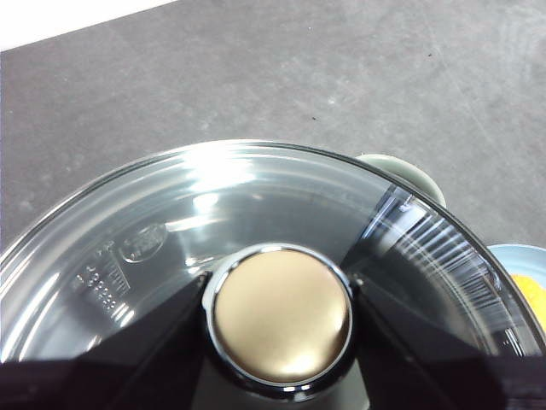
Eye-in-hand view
greater camera distance (the point at (354, 208), the point at (433, 387)): the point at (354, 208)
how much farther the point at (43, 109) is than the point at (18, 260): 249 millimeters
the point at (515, 219) depth estimate: 393 millimeters
the point at (45, 94) distance from viewpoint: 432 millimeters
viewer distance to the point at (345, 25): 578 millimeters
